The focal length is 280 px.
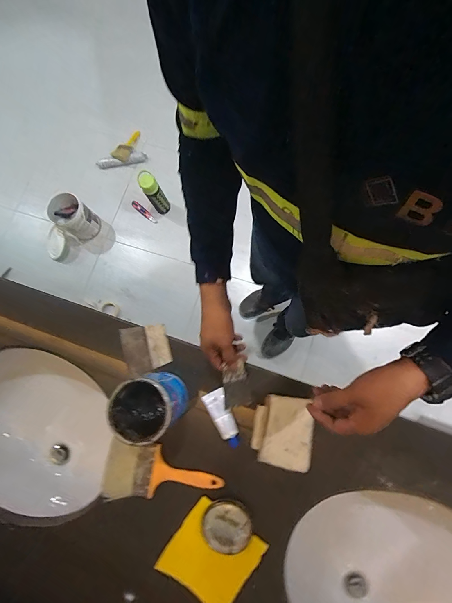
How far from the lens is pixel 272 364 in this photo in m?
1.366

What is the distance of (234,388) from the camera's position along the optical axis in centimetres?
54.7

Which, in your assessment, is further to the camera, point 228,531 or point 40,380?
point 40,380

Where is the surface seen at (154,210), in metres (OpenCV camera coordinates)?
(-0.392, -0.495, 1.541)

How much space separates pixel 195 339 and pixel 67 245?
2.913 feet

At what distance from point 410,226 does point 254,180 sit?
0.205 meters

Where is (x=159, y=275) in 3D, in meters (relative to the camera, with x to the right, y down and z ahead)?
(-0.381, -0.148, 1.629)

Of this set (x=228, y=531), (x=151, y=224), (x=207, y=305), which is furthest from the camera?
(x=151, y=224)

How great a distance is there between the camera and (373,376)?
1.164ft

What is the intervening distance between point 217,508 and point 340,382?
907 millimetres

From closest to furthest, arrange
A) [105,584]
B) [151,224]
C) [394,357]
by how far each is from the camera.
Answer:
[105,584]
[394,357]
[151,224]

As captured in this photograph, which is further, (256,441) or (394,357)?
(394,357)

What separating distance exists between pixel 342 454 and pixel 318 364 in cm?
76.7

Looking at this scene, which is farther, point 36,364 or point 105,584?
point 36,364

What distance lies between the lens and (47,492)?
2.341 ft

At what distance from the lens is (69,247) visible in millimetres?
1565

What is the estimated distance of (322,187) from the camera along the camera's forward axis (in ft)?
1.265

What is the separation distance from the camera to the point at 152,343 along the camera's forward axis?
0.609m

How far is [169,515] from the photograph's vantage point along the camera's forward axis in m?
0.690

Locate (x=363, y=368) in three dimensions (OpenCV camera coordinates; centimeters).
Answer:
(61.1, 29.9, 125.4)

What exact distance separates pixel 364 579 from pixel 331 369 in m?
0.743

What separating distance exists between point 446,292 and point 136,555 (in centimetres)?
80.6

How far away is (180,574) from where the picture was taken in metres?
0.522
